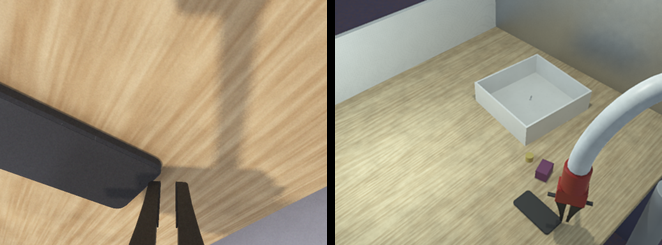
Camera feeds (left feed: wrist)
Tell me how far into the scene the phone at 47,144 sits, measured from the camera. Close to 0.129 metres.
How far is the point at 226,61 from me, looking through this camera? The point at 226,61 sits about 0.099 metres away.
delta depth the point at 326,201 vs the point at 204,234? 0.090 metres more distance.
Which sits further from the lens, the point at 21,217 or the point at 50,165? Farther: the point at 21,217
